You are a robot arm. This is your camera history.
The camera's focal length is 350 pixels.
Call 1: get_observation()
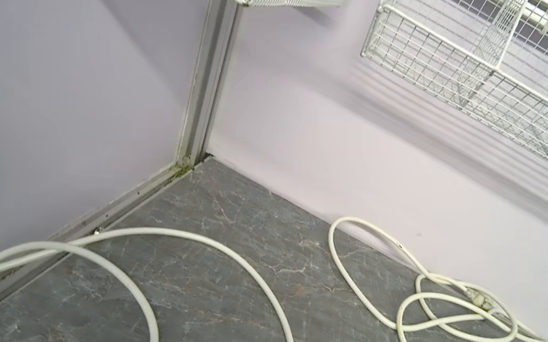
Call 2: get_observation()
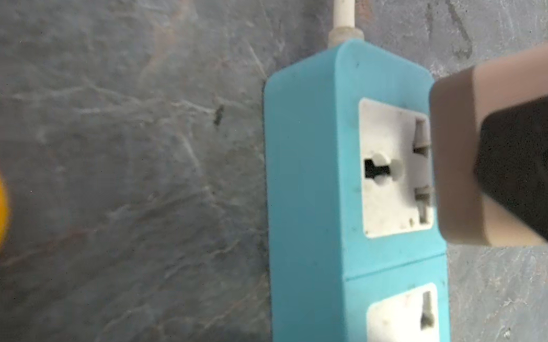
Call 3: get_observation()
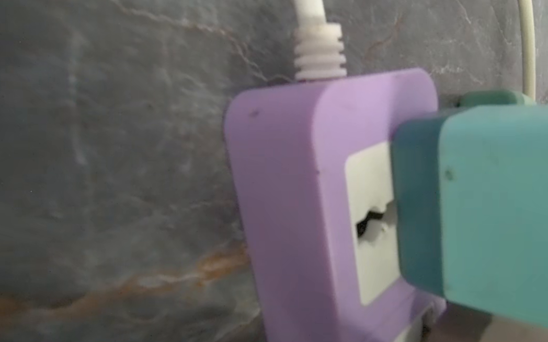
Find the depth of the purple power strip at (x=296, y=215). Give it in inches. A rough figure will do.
~3 in
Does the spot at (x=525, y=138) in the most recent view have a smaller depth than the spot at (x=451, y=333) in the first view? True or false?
true
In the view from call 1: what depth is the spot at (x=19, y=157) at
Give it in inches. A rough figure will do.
~14 in
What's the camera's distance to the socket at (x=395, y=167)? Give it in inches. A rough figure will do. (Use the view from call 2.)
~4 in
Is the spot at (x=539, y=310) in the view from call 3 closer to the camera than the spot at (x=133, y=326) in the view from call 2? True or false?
true
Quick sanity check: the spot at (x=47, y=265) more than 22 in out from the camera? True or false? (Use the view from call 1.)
false
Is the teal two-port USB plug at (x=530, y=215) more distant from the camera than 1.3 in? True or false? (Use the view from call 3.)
true
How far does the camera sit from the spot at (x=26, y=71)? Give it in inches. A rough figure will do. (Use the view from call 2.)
~3 in
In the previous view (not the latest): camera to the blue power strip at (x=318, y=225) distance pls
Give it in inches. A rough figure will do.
~3 in
